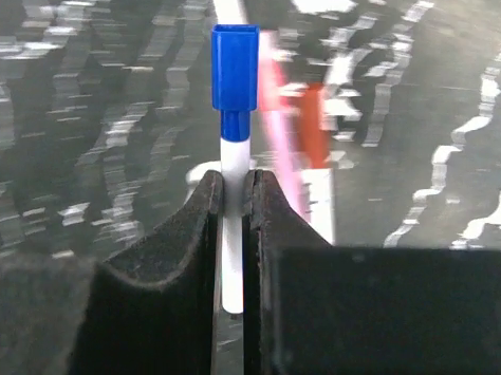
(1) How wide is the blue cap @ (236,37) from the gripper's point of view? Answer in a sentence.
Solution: Side to side, the width of the blue cap @ (236,37) is about 12 mm.
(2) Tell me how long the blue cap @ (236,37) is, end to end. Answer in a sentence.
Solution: The overall length of the blue cap @ (236,37) works out to 33 mm.
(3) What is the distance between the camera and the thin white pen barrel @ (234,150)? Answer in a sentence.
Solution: In camera coordinates, the thin white pen barrel @ (234,150) has a depth of 135 mm.
